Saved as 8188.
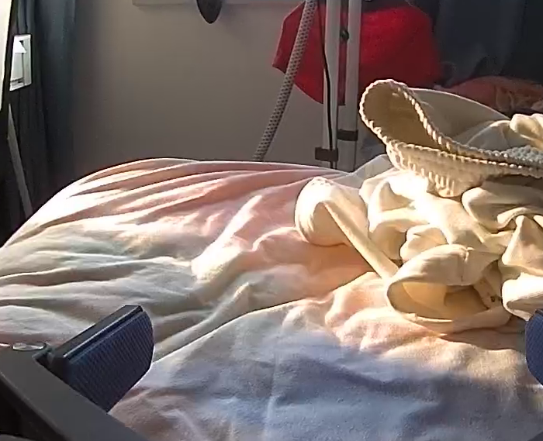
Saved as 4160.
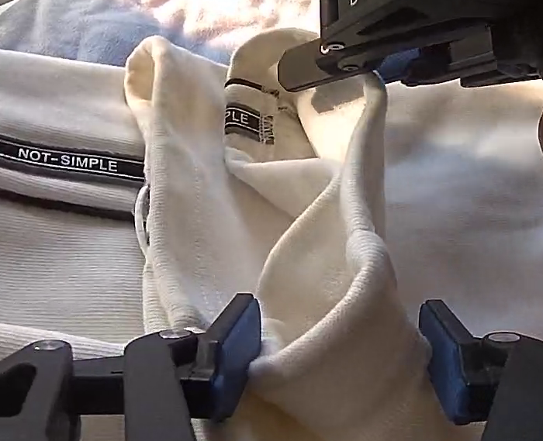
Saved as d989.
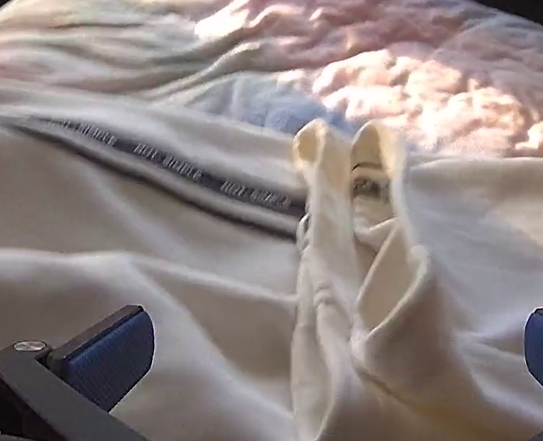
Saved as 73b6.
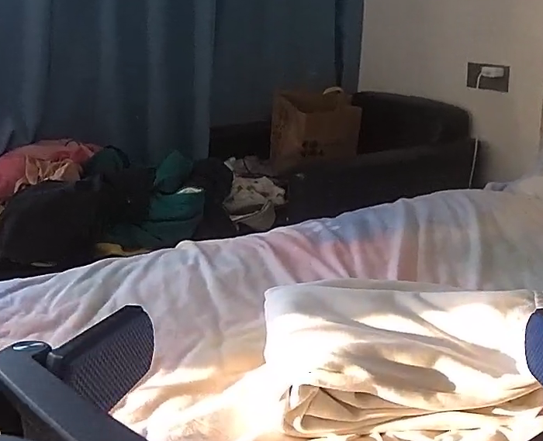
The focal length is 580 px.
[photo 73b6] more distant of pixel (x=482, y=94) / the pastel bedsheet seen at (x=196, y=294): pixel (x=482, y=94)
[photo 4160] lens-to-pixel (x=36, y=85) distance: 0.241 m
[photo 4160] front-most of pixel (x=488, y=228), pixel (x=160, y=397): pixel (x=160, y=397)
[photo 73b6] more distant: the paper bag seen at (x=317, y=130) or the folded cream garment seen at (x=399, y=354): the paper bag
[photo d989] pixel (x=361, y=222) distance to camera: 0.316 m
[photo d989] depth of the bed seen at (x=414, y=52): 0.590 m
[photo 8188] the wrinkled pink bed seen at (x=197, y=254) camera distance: 0.540 m
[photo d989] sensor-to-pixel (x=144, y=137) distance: 0.337 m
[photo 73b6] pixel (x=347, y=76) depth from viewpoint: 2.277 m
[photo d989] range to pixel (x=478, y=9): 0.714 m
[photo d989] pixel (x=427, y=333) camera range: 0.194 m
